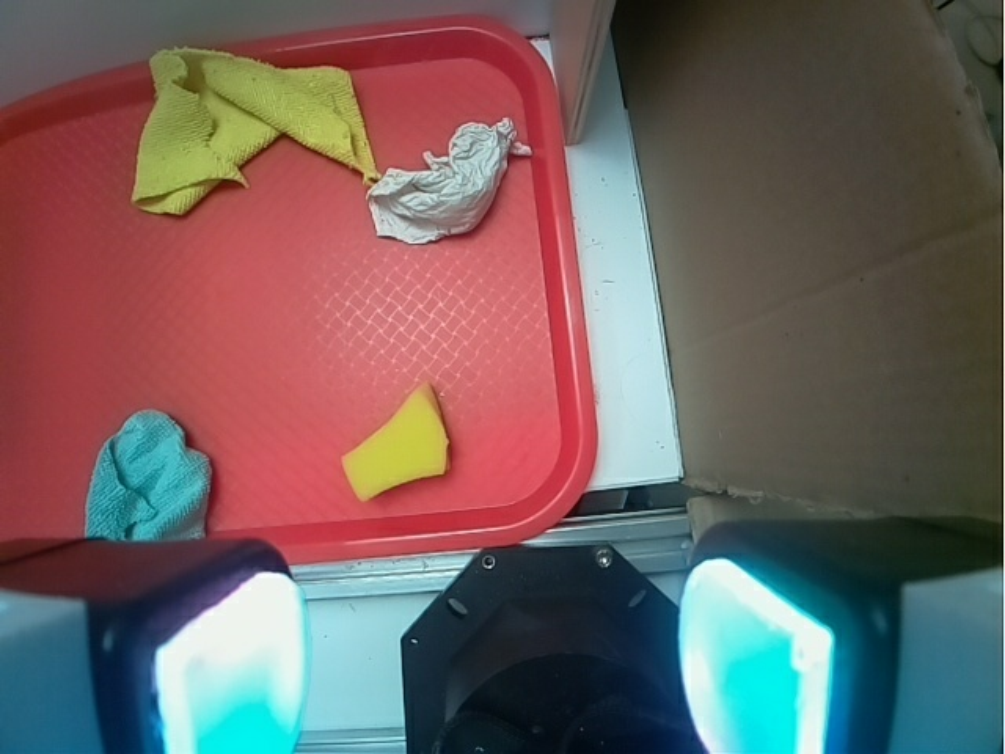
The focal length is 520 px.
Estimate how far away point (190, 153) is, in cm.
30.5
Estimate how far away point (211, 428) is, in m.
0.30
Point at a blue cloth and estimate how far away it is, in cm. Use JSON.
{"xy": [148, 494], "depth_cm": 27.8}
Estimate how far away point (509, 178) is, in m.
0.31
